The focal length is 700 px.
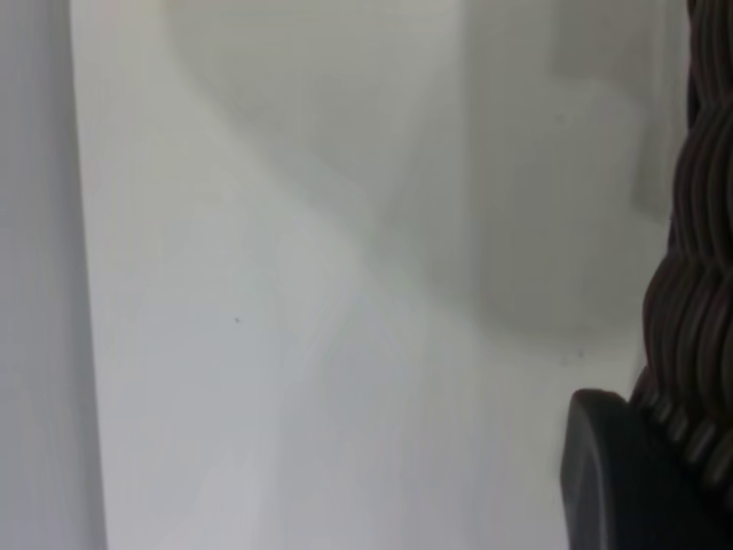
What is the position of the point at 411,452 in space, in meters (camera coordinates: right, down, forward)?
(0.013, 0.059, 0.243)

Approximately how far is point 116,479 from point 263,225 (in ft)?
0.511

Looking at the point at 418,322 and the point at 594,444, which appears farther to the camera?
the point at 418,322

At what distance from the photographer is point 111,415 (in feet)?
1.097

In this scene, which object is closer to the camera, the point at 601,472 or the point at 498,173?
the point at 601,472

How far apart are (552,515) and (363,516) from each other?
7.0 cm

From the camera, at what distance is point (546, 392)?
215 mm

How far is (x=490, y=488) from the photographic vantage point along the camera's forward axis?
0.749 feet

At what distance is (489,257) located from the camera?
0.730 ft

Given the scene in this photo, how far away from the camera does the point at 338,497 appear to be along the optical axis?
25.9 centimetres

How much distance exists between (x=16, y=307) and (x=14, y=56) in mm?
117

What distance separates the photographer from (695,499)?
9.4 cm

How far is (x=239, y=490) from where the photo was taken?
0.287 meters

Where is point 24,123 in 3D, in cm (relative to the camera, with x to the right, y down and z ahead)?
(-16.4, -7.5, 33.2)

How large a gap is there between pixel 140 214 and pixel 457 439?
0.171 m

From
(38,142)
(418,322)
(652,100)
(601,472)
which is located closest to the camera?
(601,472)

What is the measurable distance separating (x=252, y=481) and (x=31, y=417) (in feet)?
0.406

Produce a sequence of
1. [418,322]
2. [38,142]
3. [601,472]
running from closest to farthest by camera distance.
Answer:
[601,472]
[418,322]
[38,142]

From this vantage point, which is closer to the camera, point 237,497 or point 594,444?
point 594,444

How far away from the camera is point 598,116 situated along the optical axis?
0.660ft

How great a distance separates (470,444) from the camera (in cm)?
23.1

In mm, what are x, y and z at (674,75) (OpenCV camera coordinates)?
(80, -56, 189)

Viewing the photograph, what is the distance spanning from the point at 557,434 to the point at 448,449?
0.127 ft
